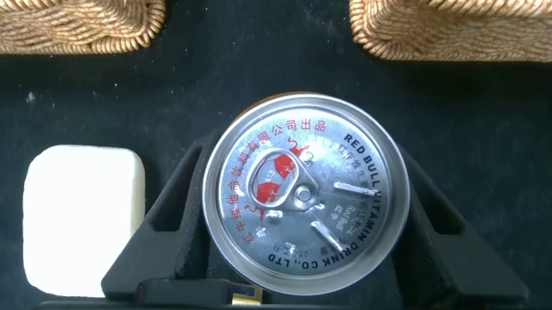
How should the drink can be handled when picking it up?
Grip it gently around its sides and keep it upright, without squeezing hard or pulling the tab.
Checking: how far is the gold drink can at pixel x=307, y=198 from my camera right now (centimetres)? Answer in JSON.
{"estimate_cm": 8.6}
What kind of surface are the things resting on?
They are on a dark, nearly black surface with a few small specks and marks.
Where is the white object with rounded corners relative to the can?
To the left of the can
